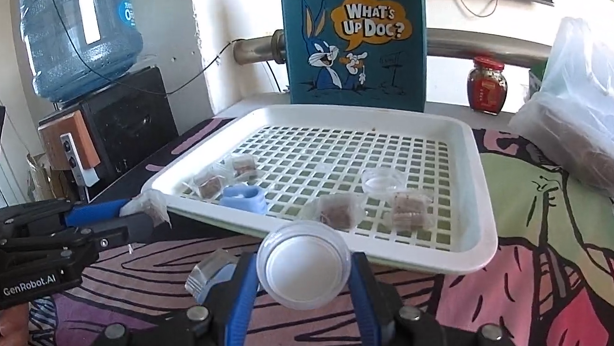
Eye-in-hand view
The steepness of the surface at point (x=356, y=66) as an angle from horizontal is 82 degrees.
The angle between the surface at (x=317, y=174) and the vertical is 89 degrees.
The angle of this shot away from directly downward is 59 degrees.
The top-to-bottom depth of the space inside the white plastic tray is 2.8 centimetres.
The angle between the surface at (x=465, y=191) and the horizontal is 69 degrees.
